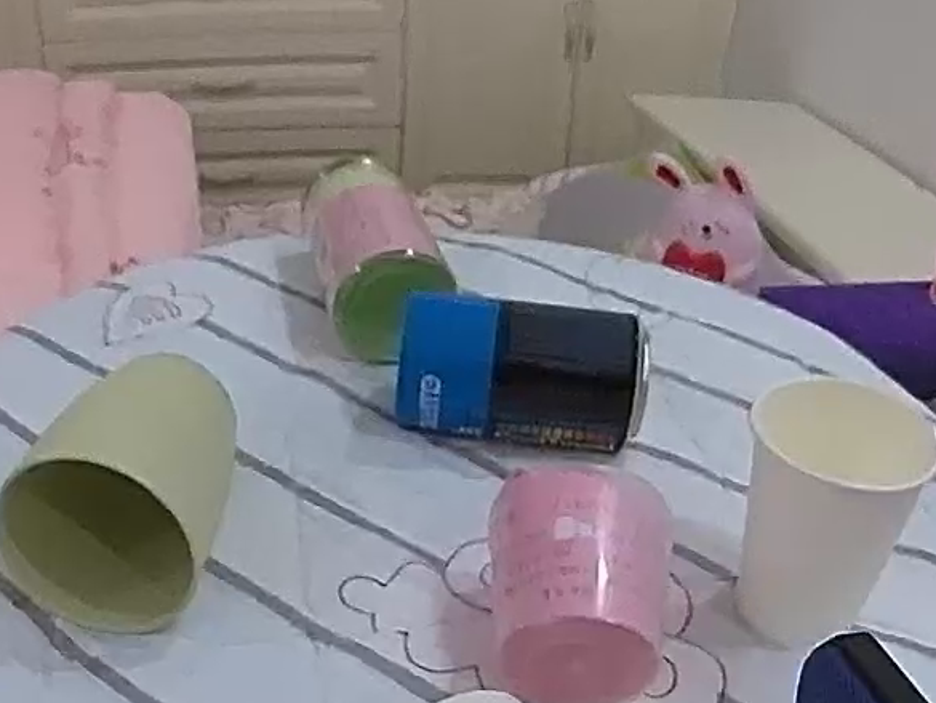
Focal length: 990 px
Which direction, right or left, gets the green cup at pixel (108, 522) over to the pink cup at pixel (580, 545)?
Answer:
right
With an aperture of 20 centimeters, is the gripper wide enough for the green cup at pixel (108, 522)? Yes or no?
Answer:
yes
